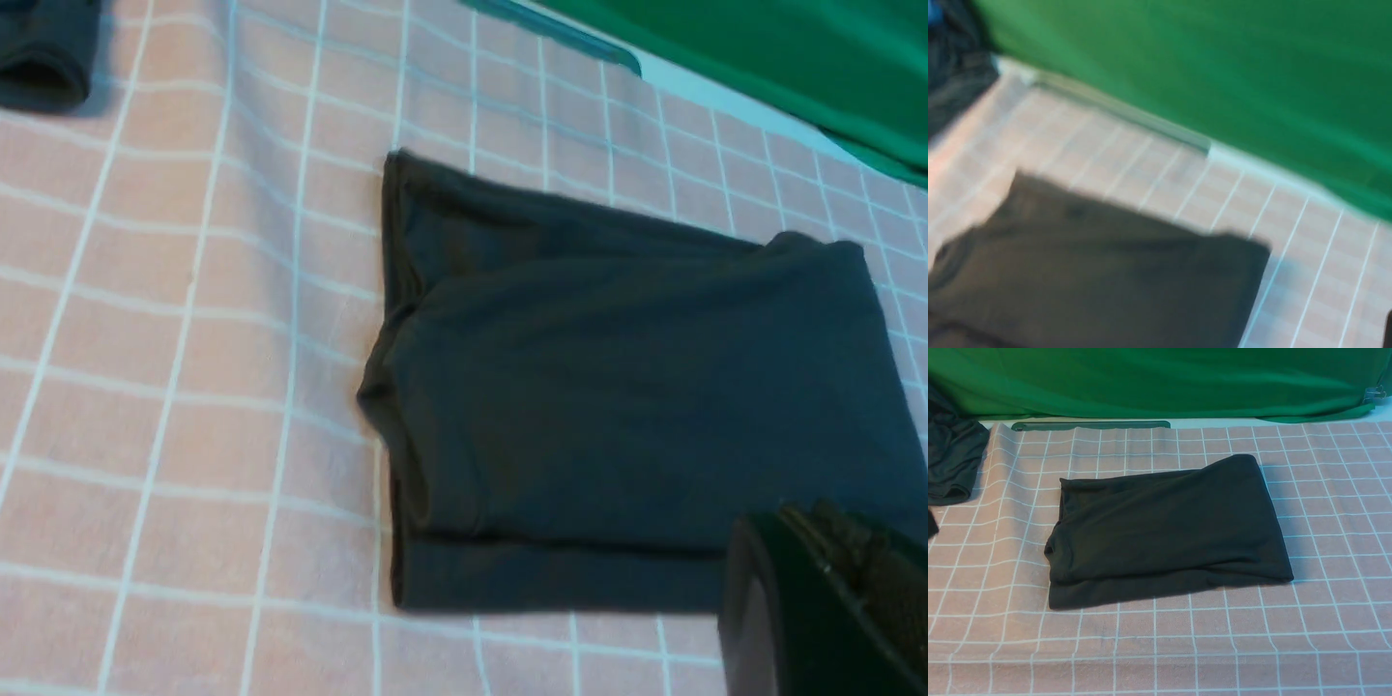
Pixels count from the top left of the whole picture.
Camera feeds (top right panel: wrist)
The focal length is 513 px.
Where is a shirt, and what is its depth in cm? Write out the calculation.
Pixel: (1087, 294)
Edges: (935, 255), (1239, 343)
Span in pixels = √((1239 - 935)² + (343 - 255)²) = 316 px
True span ≈ 37.9 cm
Depth = focal length × true span / span in pixels = 513 × 37.9 / 316 = 61.5 cm
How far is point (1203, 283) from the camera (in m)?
0.600
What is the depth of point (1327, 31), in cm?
56.9
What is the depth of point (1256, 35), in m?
0.614
